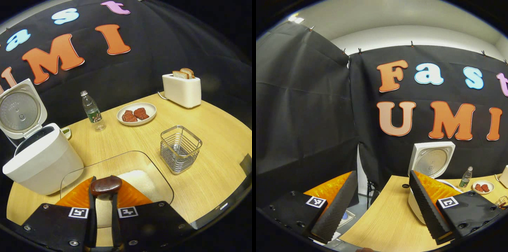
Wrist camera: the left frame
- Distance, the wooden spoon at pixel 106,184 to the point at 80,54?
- 72.7 centimetres or so.
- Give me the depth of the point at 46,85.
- I'd estimate 53.6 centimetres.
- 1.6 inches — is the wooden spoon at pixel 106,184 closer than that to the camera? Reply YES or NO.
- NO
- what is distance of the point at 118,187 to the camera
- 9.6 centimetres, roughly.
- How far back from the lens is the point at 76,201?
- 7.2 centimetres, roughly.
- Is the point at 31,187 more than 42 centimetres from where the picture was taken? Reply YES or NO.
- NO
